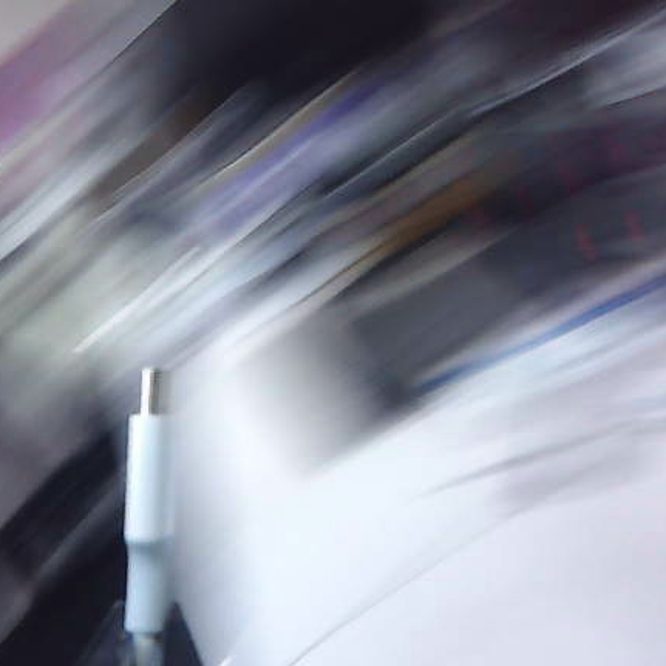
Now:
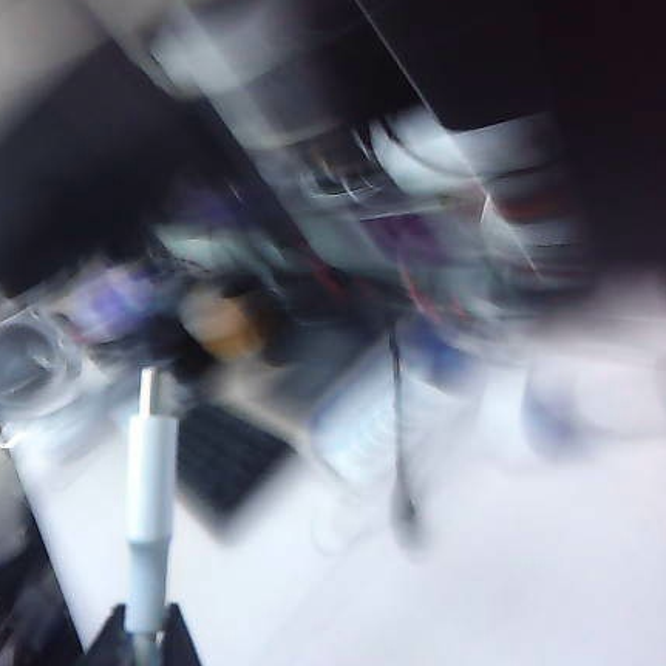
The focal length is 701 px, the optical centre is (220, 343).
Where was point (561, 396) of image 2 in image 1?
out of view
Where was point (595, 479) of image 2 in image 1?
out of view
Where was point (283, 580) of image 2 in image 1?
[402, 504]
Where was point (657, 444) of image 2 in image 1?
out of view
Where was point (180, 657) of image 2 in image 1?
on the gripper
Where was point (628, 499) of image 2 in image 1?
out of view
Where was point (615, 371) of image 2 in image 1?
out of view
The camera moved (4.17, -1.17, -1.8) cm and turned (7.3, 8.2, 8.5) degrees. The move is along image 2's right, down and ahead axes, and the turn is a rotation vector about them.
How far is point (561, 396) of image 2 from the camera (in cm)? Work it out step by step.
Match in image 1: out of view, so can't triangulate
Estimated depth ≈ 59.3 cm
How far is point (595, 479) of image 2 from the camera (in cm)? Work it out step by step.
Match in image 1: out of view, so can't triangulate
Estimated depth ≈ 50.7 cm
